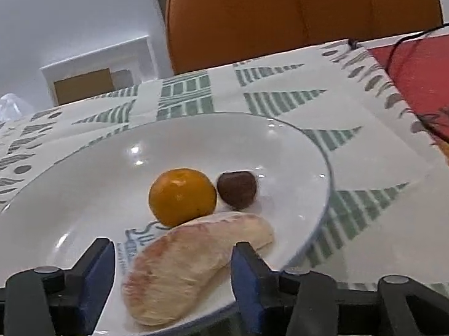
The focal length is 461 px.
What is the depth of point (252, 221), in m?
0.24
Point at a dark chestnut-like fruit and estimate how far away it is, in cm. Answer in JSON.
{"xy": [238, 188], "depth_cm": 26.9}
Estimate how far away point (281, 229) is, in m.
0.23
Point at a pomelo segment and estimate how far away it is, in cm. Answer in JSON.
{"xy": [195, 266], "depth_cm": 22.2}
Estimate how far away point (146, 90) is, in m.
0.54
